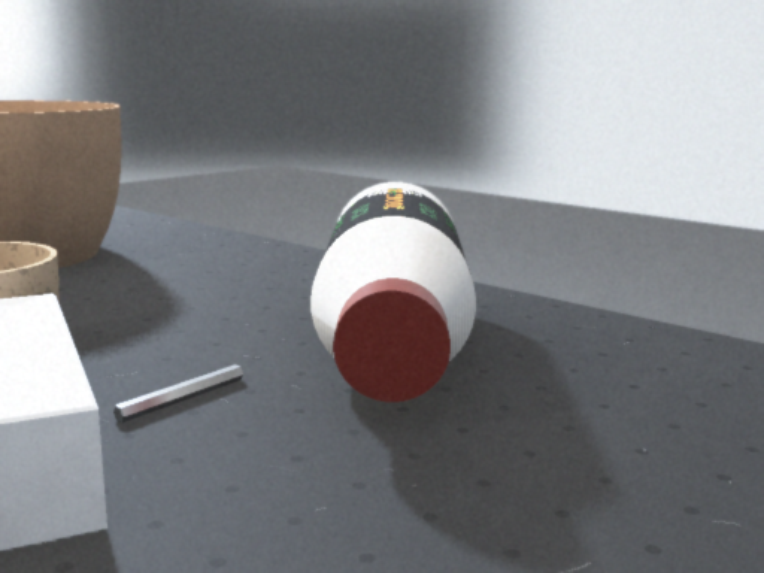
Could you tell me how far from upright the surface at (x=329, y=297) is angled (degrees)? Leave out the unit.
14

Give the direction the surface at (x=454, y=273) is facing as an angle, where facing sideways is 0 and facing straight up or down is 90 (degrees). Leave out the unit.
31

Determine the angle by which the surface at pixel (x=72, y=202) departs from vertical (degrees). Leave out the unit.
11

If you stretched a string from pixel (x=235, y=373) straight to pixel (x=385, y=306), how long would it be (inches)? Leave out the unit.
2.6

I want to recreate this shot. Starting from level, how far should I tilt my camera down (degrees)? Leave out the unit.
15

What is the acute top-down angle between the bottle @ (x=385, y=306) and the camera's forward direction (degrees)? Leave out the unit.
1

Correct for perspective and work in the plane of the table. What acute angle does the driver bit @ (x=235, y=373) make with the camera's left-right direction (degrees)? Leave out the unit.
51

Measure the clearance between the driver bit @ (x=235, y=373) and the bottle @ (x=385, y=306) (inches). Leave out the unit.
1.0

